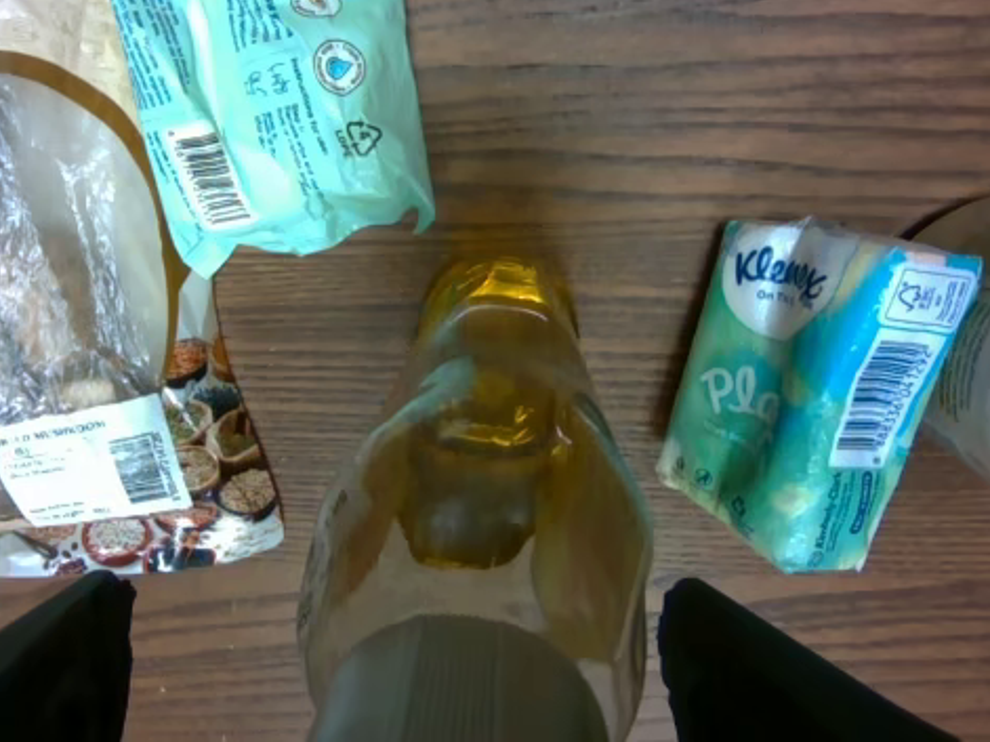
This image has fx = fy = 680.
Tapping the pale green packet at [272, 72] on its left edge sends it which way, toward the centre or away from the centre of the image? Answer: Toward the centre
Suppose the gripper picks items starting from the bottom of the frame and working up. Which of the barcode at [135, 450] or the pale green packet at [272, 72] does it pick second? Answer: The pale green packet
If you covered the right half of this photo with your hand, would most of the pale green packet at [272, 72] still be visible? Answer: Yes
